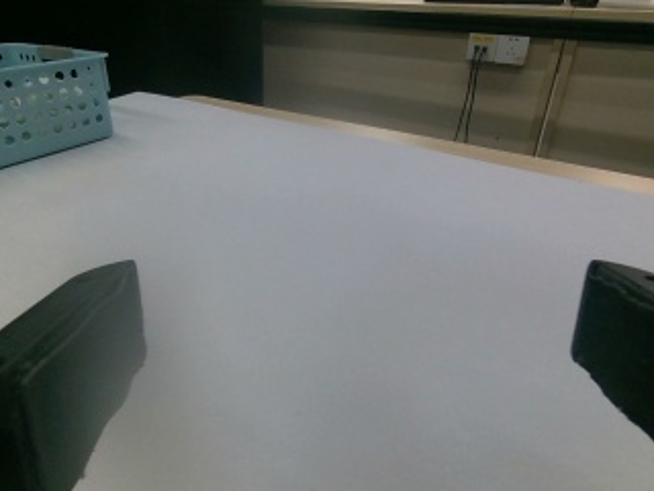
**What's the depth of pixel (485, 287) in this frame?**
25.0 centimetres

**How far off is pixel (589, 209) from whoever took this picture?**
33.2 centimetres

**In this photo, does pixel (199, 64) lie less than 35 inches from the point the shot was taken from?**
no

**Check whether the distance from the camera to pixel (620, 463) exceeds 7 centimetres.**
yes

